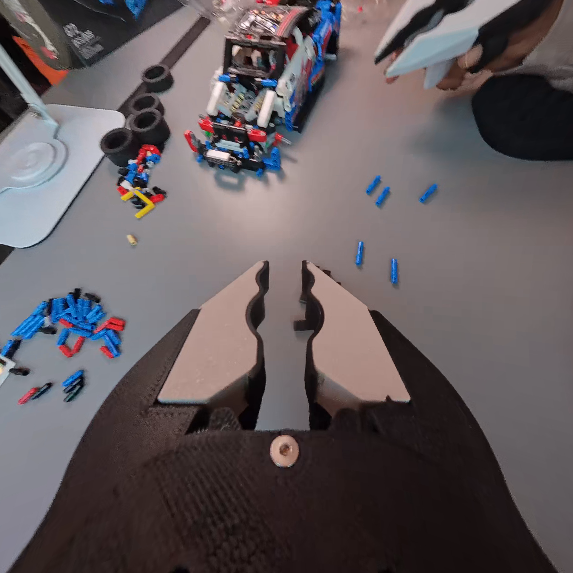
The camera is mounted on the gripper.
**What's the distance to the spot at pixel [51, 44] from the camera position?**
Roughly 368 millimetres.

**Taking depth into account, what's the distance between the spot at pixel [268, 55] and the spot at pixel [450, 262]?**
Roughly 309 millimetres.

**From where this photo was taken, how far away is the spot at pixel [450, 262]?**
Roughly 222 millimetres.

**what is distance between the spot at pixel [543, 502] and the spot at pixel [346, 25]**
Roughly 585 millimetres.

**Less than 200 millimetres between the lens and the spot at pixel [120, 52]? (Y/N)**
N.

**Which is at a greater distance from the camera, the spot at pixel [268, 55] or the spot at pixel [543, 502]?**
The spot at pixel [268, 55].

